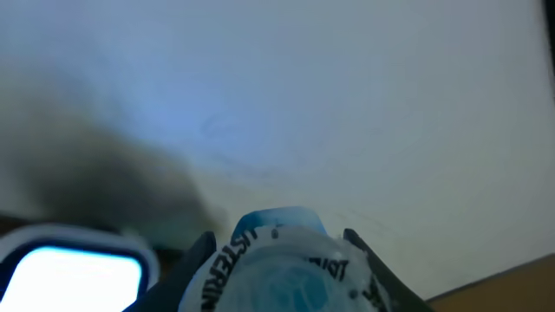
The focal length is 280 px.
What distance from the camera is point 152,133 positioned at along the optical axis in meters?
0.171

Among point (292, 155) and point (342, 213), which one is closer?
point (292, 155)

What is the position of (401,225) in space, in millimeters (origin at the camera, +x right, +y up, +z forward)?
(151, -84, 333)

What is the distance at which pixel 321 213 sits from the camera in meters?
0.271

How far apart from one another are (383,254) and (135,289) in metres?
0.311

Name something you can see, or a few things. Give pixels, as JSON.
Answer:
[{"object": "blurry glowing window", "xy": [74, 273]}]

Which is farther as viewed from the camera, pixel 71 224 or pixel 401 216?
pixel 401 216

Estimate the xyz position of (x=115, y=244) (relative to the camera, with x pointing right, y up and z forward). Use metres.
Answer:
(-0.104, -0.059, 0.183)

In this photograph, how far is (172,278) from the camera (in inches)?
2.54

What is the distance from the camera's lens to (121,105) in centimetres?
15.1

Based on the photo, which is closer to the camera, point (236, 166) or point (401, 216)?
point (236, 166)

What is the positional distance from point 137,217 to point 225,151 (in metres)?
0.088

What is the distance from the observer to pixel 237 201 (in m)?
0.230

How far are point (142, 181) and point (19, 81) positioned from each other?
3.37 inches

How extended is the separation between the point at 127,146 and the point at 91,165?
28mm

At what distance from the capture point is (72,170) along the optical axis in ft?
0.566

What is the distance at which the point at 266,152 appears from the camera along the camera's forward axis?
0.207m

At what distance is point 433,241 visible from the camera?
1.273ft
